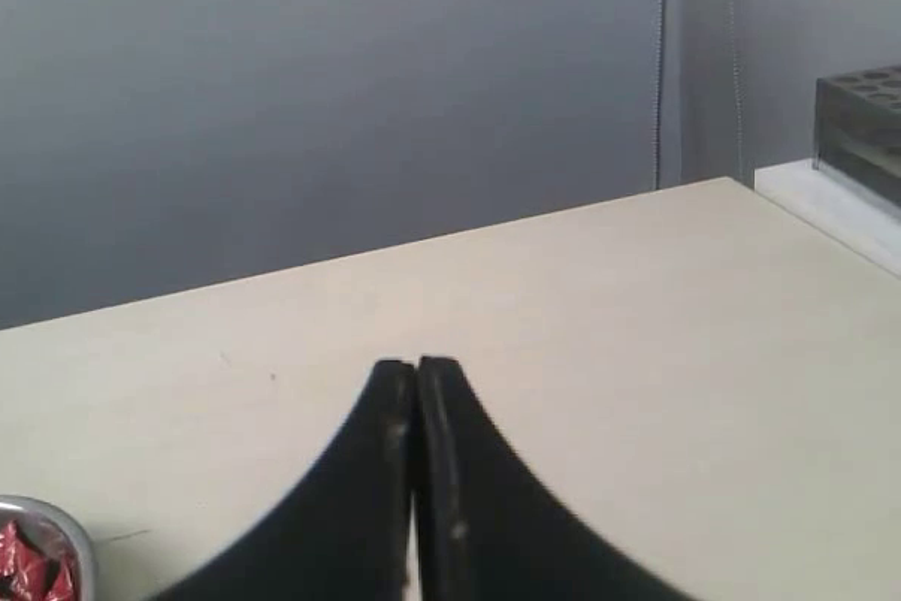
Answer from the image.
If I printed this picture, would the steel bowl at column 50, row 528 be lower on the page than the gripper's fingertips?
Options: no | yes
yes
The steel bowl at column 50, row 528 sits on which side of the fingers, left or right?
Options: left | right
left
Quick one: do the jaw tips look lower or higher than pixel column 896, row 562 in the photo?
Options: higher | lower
higher
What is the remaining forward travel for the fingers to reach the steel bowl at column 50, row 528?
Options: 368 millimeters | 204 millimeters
204 millimeters
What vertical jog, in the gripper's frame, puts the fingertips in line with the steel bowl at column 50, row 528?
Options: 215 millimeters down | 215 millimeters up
215 millimeters down
